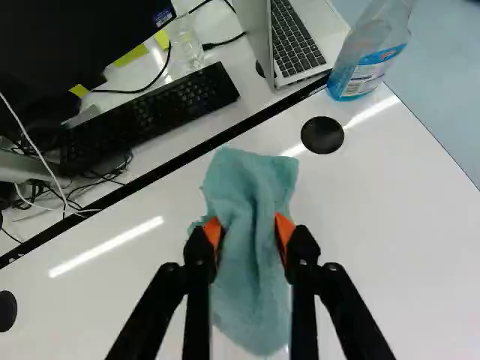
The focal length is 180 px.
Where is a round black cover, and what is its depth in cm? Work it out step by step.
Location: (322, 135)
Edge pixels: (300, 135), (343, 135)
Span in pixels = 343 - 300 = 43 px
True span ≈ 9.0 cm
Distance from the camera = focal length × true span / span in pixels = 180 × 9.0 / 43 = 37.7 cm
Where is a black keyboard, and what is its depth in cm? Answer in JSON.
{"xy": [151, 112], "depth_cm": 41.5}
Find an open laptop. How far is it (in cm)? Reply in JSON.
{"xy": [300, 38], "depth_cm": 42.0}
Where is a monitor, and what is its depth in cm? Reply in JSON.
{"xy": [68, 45], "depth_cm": 26.6}
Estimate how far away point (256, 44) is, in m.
0.390
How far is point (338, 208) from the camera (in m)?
0.347
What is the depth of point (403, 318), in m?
0.289
